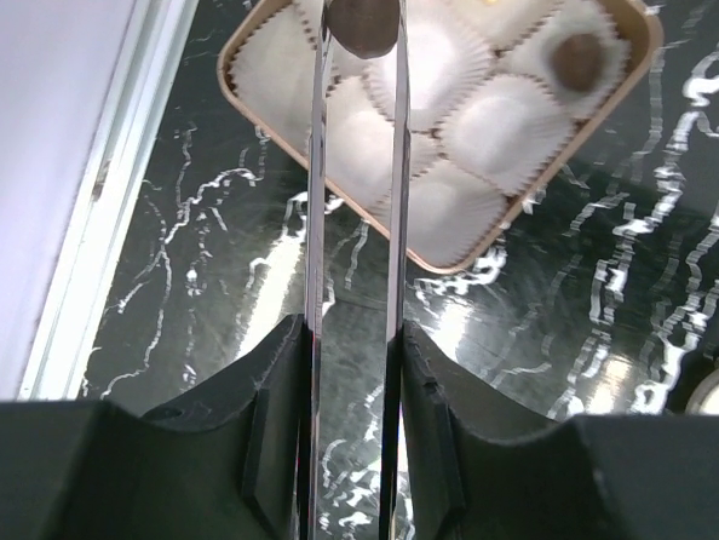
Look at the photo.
The spot at pixel (609, 293) has a depth from the camera of 32.9 centimetres.
The distance separating the spot at pixel (21, 5) and the spot at pixel (254, 523) is roughly 28.8 centimetres.
The straight-line distance between the spot at pixel (559, 213) and the spot at pixel (489, 26) is 13.0 centimetres.
From the viewpoint of this photo, the spot at pixel (254, 523) is 7.8 centimetres away.
Between the spot at pixel (21, 5) and the spot at pixel (128, 493), the more distant from the lens is the spot at pixel (21, 5).
The estimated depth of the spot at pixel (559, 213) from the camera is 32.2 centimetres.
